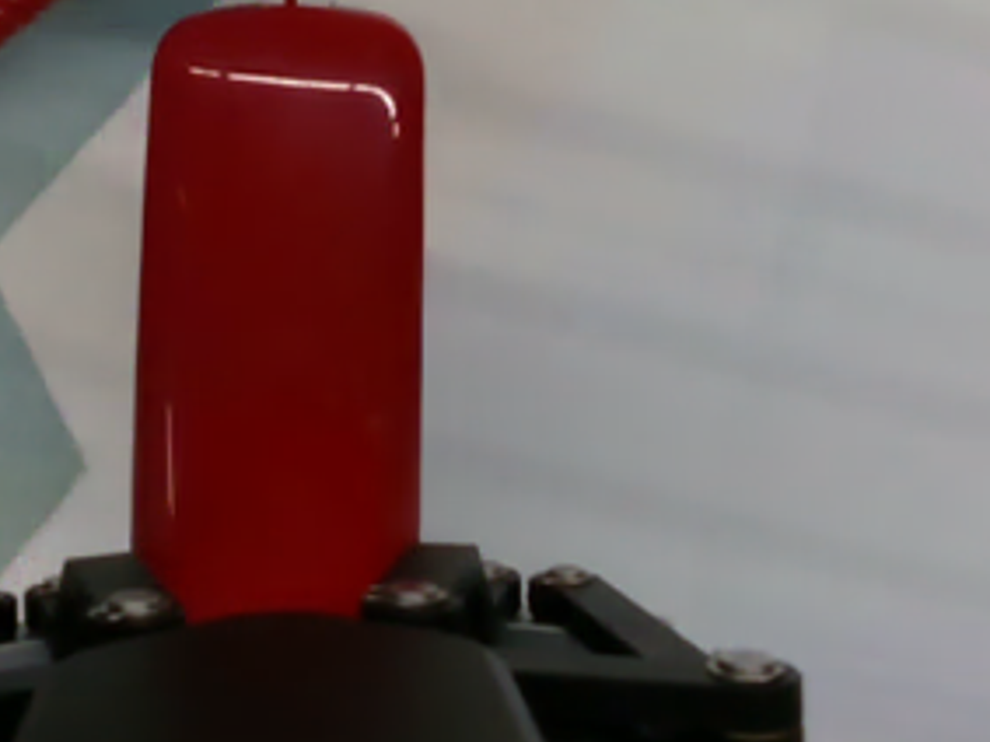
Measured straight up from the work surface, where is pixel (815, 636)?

~0.0 cm

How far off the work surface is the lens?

~32.4 cm

